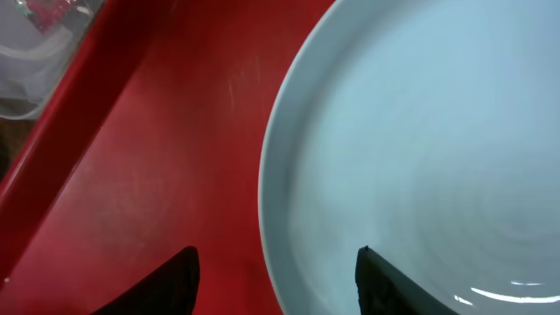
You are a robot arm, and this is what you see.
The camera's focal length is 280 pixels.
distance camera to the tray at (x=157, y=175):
5.2 inches
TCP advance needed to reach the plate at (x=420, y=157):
1.1 inches
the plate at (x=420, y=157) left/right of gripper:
Right
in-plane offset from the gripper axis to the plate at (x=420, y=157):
2.2 inches right; 1.0 inches up
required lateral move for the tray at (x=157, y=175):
Left
